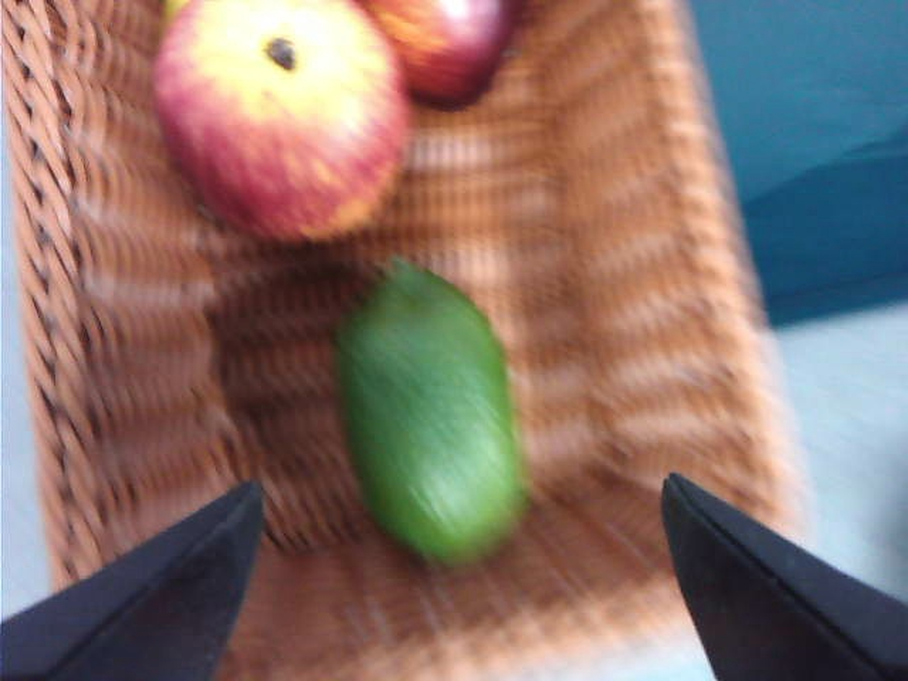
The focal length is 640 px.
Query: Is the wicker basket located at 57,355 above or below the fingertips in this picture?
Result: In the picture, the wicker basket located at 57,355 is above the fingertips.
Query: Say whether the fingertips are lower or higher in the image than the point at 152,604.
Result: The fingertips are higher in the image.
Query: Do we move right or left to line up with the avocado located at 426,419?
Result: Left.
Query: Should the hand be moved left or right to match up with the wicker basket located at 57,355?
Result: Left, judging by the image.
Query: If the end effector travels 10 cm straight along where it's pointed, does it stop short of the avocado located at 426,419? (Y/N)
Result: N
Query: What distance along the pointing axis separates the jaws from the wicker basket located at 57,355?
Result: 4.3 cm along the approach axis.
